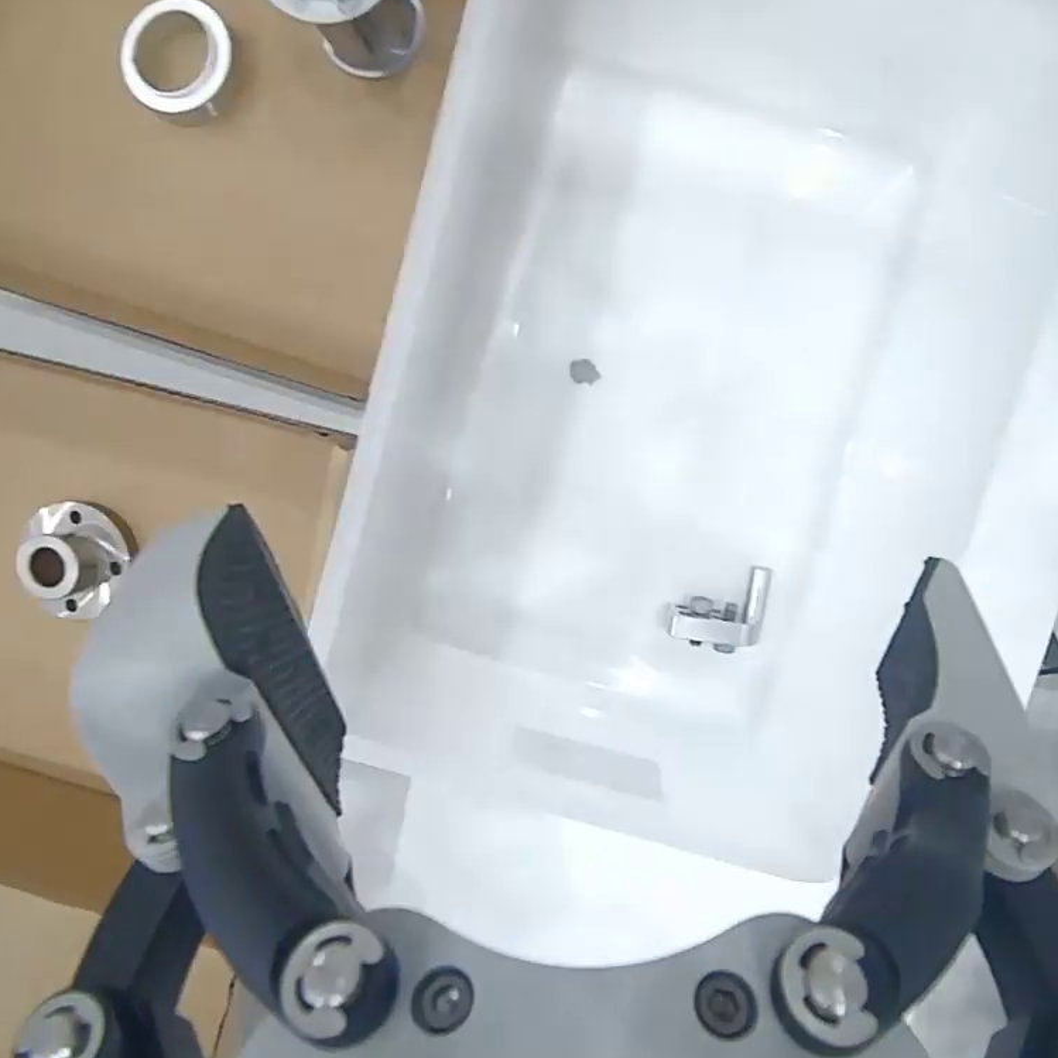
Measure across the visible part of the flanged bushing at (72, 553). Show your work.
True span ≈ 5.6 cm
Opposite edges: (44, 606), (98, 506)
Span in the image = √((98 − 44)² + (606 − 506)²) = 114 px
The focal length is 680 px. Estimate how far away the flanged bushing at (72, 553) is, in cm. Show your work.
Depth = focal length × true span / span in the image = 680 × 5.6 / 114 = 33.4 cm
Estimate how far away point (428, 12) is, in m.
0.288
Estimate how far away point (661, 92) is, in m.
0.282
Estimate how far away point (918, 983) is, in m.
0.064
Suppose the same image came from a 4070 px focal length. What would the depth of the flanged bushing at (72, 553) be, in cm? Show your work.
Depth = focal length × true span / span in the image = 4070 × 5.6 / 114 = 199.9 cm
